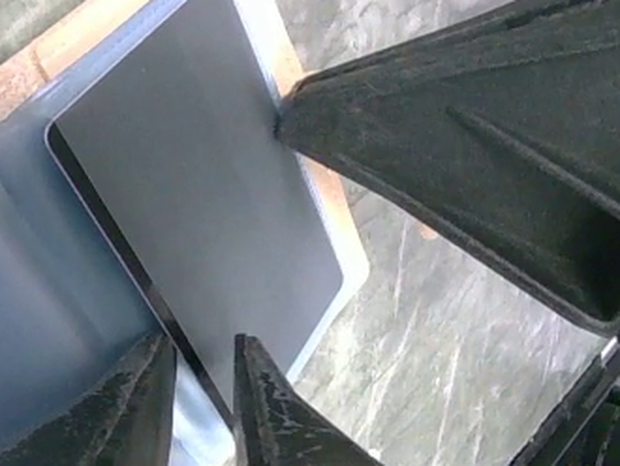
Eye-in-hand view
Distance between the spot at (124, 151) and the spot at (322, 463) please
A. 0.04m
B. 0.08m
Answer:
B.
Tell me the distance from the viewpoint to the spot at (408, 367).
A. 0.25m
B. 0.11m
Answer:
A.
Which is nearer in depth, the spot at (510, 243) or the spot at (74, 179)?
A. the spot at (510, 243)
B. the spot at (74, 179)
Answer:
B.
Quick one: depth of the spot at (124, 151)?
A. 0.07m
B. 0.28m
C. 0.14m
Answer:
C.
